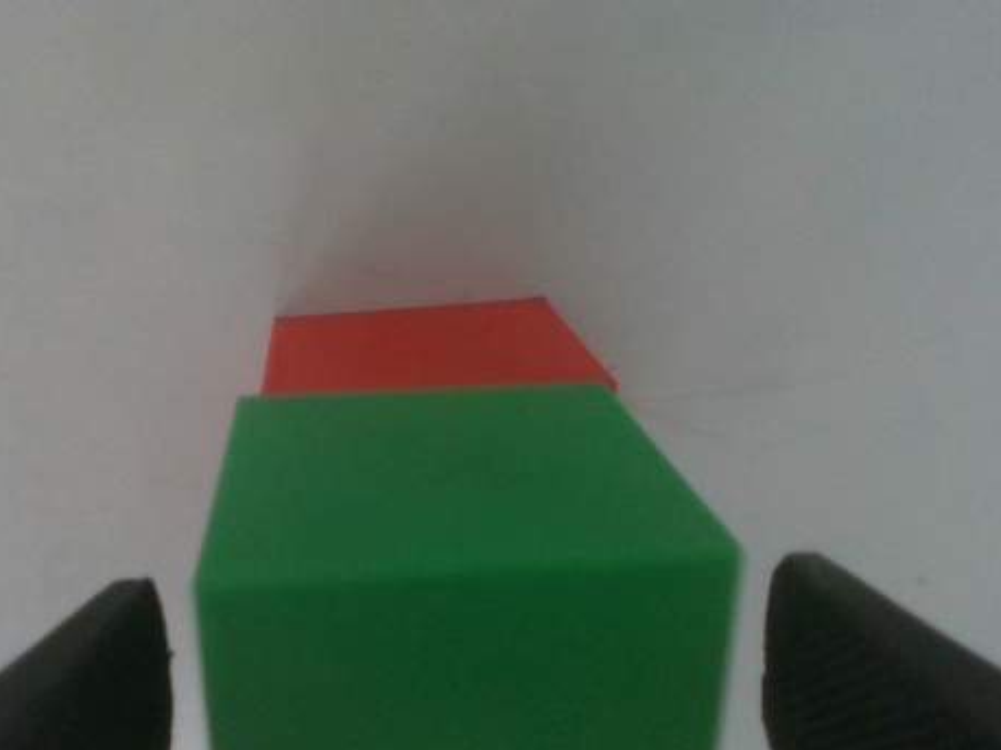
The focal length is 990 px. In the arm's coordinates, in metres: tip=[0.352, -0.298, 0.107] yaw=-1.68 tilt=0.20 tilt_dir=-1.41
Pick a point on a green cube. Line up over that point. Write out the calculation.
Green cube: at (464, 580)
Going straight down, the gripper lands at: (401, 461)
Offset right in the picture ≈ -0.008 m, after correcting for the viewing angle (in raw pixels, the point is right of the landing spot)
Offset up in the picture ≈ 0.026 m, after correcting for the viewing angle (in raw pixels, the point is below the landing spot)
Picture right, in the arm's axes = (cos(yaw), sin(yaw)) = (cos(-1.68), sin(-1.68)) = (-0.109, -0.994)
Picture up, in the arm's axes = (-sin(yaw), cos(yaw)) = (0.994, -0.109)
Move = offset right × picture right + offset up × picture up = -0.008 × (-0.109, -0.994) + 0.026 × (0.994, -0.109) = (0.027, 0.005) m
Goal = tip + move = (0.352, -0.298) + (0.027, 0.005) = (0.379, -0.293) m
Length of the move = √(0.027² + 0.005²) = 0.027 m
Lined up already (within 0.02 m)? 0.027 ≥ 0.02, so no
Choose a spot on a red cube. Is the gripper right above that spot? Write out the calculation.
Red cube: at (429, 346)
Going straight down, the gripper lands at: (401, 461)
Offset right in the picture ≈ 0.002 m
Offset up in the picture ≈ 0.026 m
Picture right, in the arm's axes = (cos(yaw), sin(yaw)) = (cos(-1.68), sin(-1.68)) = (-0.109, -0.994)
Picture up, in the arm's axes = (-sin(yaw), cos(yaw)) = (0.994, -0.109)
Move = offset right × picture right + offset up × picture up = 0.002 × (-0.109, -0.994) + 0.026 × (0.994, -0.109) = (0.026, -0.005) m
Goal = tip + move = (0.352, -0.298) + (0.026, -0.005) = (0.378, -0.303) m
Length of the move = √(0.026² + (-0.005)²) = 0.026 m
Lined up (within 0.02 m)? 0.026 ≥ 0.02, so no
